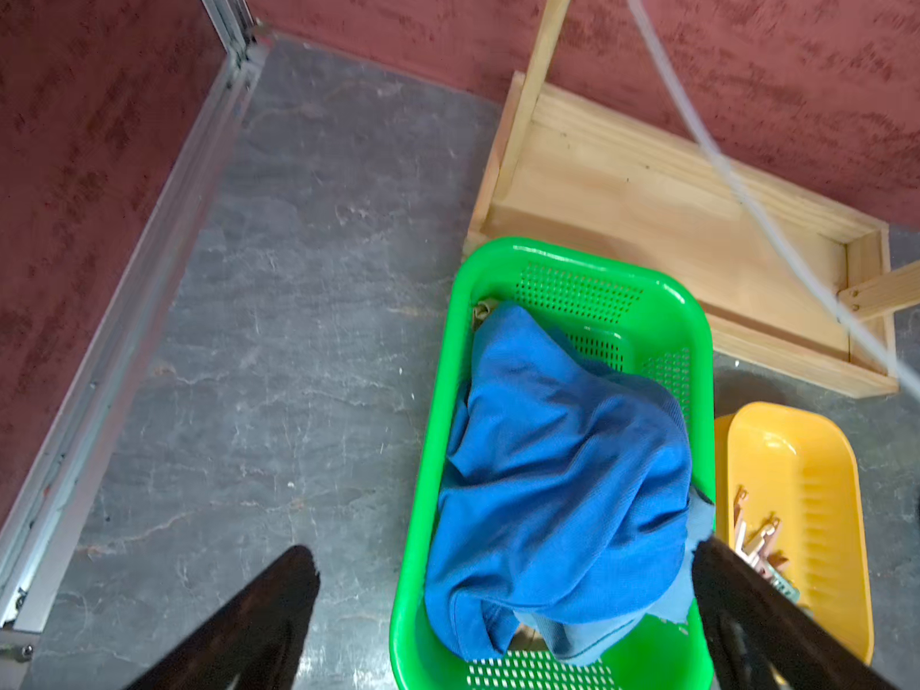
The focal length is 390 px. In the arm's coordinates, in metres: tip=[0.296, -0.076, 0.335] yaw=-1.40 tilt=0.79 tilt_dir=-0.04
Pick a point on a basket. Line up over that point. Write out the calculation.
Basket: at (630, 317)
Where the gripper would land: (445, 496)
Error right in the image ≈ 0.208 m
Error up in the image ≈ 0.178 m
Image right, in the arm's axes = (cos(yaw), sin(yaw)) = (cos(-1.40), sin(-1.40)) = (0.170, -0.985)
Image up, in the arm's axes = (-sin(yaw), cos(yaw)) = (0.985, 0.170)
Move = error right * image right + error up * image up = 0.208 * (0.170, -0.985) + 0.178 * (0.985, 0.170) = (0.211, -0.175) m
New position = tip + move = (0.296, -0.076) + (0.211, -0.175) = (0.507, -0.251) m
Distance to move = sqrt(0.211^2 + (-0.175)^2) = 0.274 m
Lined up before the move (within 0.02 m)? 0.274 >= 0.02, so no
